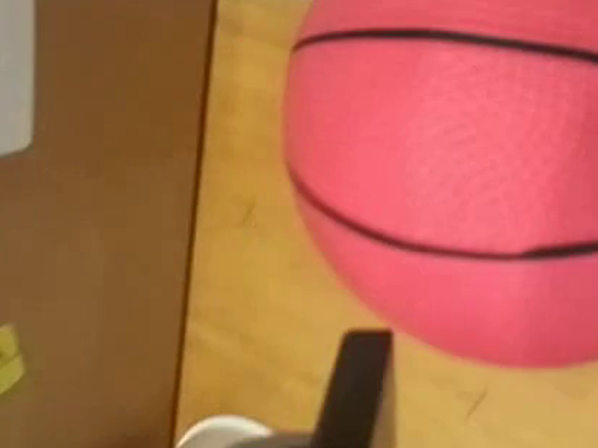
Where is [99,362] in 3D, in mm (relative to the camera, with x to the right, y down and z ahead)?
(-71, 51, 411)

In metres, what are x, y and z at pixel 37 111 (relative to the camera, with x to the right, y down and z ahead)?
(-0.077, -0.034, 0.337)

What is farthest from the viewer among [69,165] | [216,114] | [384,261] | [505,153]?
[216,114]

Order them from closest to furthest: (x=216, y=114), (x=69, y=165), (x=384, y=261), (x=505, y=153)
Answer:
(x=505, y=153) < (x=384, y=261) < (x=69, y=165) < (x=216, y=114)

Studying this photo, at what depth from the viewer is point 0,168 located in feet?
1.097

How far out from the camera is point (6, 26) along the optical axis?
1.036 ft

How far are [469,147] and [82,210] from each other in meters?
0.190

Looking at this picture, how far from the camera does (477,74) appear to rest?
0.208 meters

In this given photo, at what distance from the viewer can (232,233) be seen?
41.6 centimetres

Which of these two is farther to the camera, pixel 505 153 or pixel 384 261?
pixel 384 261

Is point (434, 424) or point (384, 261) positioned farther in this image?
point (434, 424)

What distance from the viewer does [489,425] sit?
0.364 m

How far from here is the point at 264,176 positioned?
396mm

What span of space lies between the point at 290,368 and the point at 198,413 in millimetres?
62

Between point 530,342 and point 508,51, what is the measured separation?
66mm

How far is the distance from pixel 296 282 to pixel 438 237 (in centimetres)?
18.5

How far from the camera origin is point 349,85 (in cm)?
22.5

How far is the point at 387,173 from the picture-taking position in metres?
0.221

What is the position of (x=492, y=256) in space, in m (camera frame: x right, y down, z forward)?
(0.040, 0.007, 0.218)

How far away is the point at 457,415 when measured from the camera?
371mm

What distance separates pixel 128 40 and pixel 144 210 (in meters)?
0.068

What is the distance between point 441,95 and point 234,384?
0.824 feet

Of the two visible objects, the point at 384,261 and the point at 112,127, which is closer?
the point at 384,261
